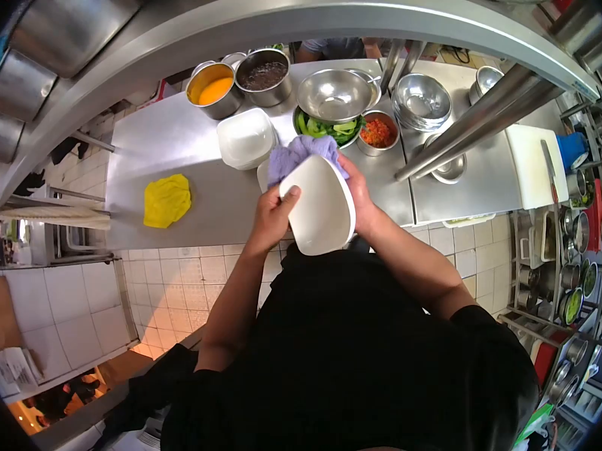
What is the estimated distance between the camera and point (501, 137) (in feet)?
1.840

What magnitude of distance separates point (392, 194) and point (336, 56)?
907 mm

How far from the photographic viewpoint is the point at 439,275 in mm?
347

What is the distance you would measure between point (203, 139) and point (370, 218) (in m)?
0.630

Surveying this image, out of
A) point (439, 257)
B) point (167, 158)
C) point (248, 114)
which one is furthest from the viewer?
point (167, 158)

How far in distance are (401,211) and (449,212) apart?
0.179m

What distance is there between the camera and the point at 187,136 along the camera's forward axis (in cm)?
70.8

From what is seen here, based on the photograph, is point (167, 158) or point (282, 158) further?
point (167, 158)

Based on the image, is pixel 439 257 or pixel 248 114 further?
pixel 248 114

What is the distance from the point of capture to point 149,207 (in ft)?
2.262

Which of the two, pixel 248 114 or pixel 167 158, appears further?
pixel 167 158

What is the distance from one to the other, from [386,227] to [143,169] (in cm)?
82.5

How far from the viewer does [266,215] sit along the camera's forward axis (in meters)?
0.416

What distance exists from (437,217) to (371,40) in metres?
0.790

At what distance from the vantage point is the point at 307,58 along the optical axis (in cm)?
89.0

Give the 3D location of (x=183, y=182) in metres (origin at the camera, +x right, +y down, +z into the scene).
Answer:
(-0.387, -0.138, 0.689)

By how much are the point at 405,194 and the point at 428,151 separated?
0.245m

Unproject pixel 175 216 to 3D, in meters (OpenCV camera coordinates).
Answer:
(-0.416, -0.024, 0.688)

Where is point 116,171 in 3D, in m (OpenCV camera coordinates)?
(-0.759, -0.208, 0.710)

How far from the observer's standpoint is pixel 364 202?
1.273 feet

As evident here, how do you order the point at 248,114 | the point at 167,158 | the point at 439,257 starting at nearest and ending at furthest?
1. the point at 439,257
2. the point at 248,114
3. the point at 167,158

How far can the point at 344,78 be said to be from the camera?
445 millimetres

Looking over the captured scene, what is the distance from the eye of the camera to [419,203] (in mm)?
624
